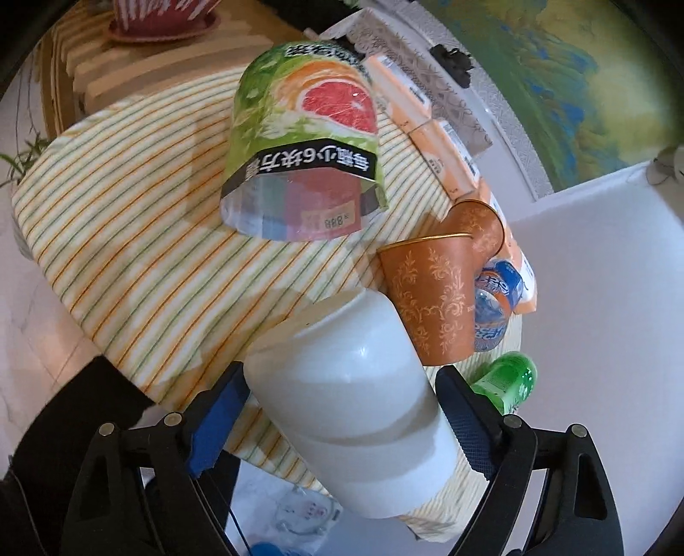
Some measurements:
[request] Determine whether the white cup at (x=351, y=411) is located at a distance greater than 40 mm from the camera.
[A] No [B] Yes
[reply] B
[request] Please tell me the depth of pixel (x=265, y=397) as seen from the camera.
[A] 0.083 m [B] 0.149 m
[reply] A
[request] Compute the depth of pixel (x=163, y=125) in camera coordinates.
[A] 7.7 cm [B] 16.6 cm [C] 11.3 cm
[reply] C
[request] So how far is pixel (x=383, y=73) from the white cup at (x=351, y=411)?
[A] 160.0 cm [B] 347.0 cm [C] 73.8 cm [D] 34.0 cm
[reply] D
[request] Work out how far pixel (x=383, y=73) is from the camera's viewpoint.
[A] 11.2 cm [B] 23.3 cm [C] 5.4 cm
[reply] B
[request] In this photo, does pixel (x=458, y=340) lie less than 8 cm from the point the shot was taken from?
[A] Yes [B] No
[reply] B
